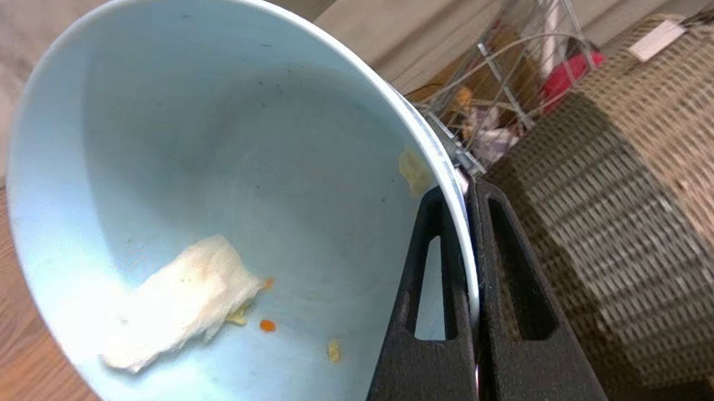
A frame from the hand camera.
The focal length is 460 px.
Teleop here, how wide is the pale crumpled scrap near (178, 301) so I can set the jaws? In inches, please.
I'd put it at 1 in.
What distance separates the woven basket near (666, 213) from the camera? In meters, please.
The depth is 0.45 m.
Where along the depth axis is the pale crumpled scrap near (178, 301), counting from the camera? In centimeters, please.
About 14 cm.
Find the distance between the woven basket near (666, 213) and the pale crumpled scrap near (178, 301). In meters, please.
Somewhere around 0.45 m.
